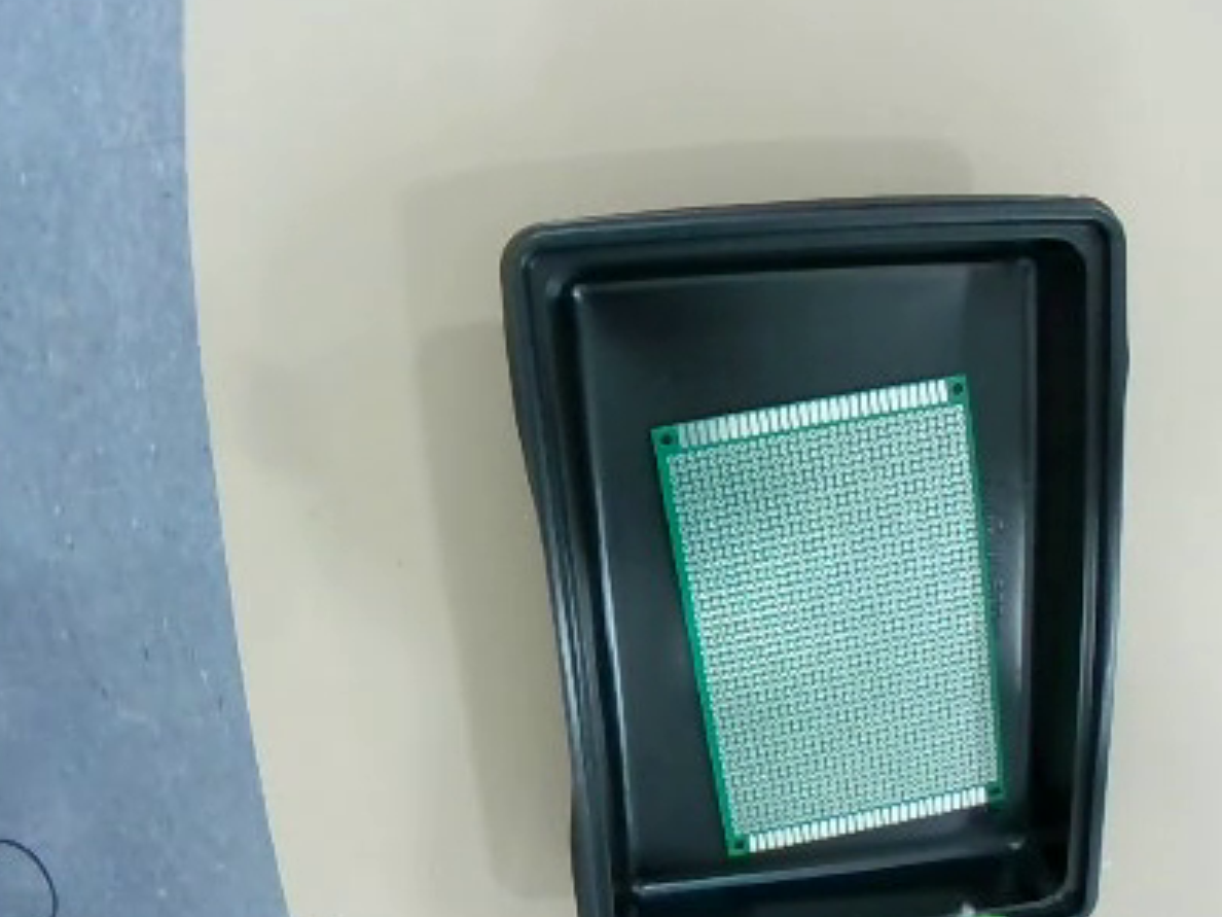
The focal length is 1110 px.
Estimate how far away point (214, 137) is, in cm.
24.1
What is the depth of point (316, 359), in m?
0.26
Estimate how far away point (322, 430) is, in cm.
26.5
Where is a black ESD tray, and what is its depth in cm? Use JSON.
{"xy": [668, 316], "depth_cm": 25.7}
